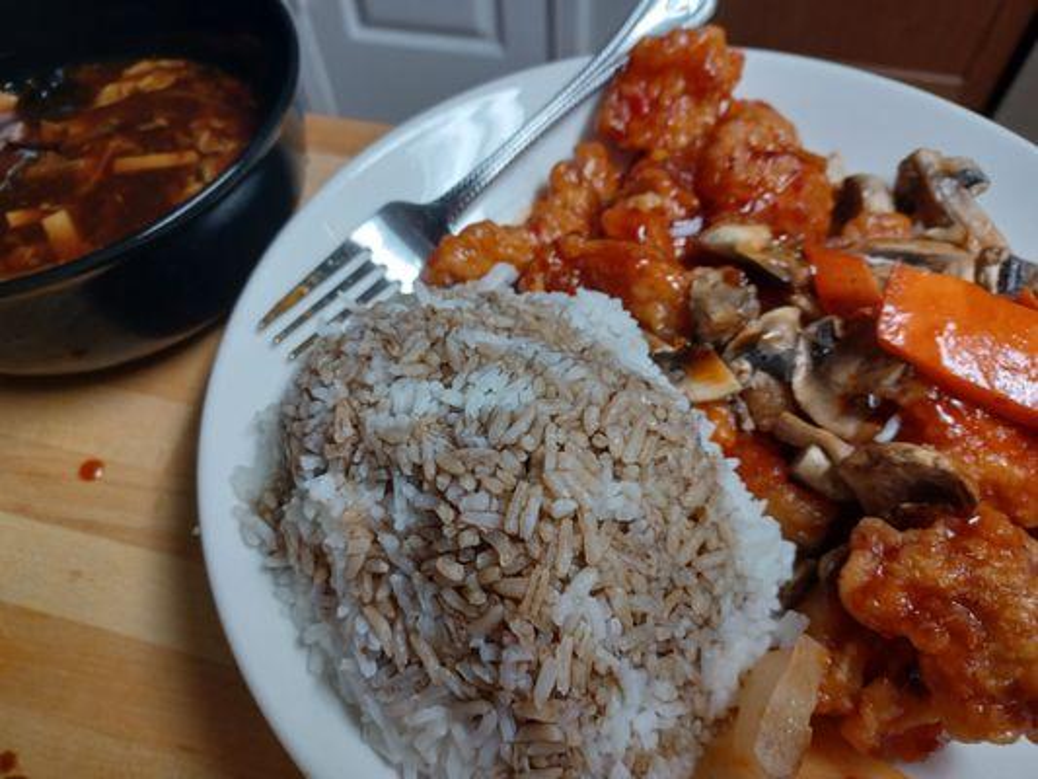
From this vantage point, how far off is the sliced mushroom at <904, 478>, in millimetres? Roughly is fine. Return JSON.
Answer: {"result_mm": 294}
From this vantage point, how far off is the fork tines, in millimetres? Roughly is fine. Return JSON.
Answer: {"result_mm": 349}
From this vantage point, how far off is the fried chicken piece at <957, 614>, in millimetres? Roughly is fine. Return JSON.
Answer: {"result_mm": 279}
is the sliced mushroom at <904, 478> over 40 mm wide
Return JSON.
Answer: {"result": false}
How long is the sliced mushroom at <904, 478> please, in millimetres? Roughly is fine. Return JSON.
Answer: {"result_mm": 33}
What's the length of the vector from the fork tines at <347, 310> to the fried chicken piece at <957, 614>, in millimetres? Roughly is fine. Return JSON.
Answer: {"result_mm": 175}
